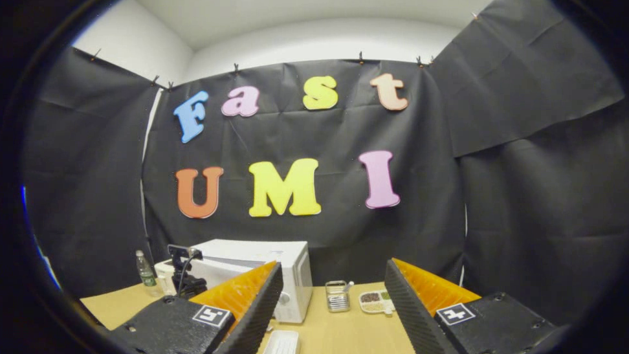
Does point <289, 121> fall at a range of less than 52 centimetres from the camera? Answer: no
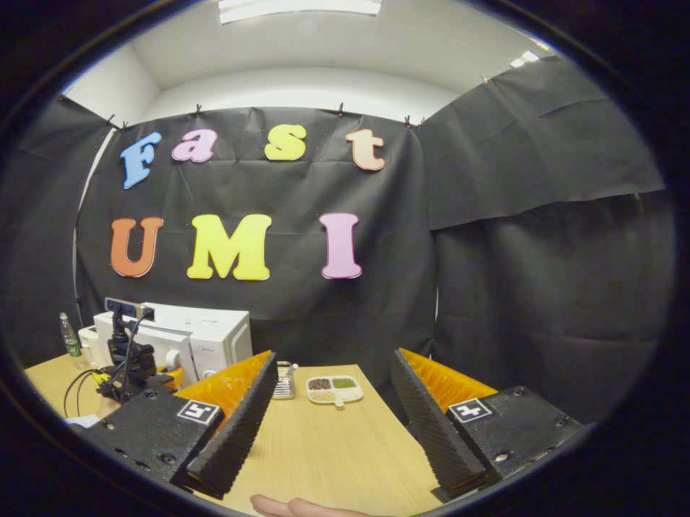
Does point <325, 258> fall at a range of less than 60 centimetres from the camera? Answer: no
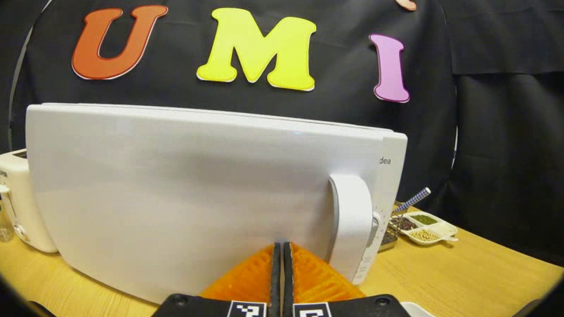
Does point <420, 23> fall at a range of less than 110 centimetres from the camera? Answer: yes
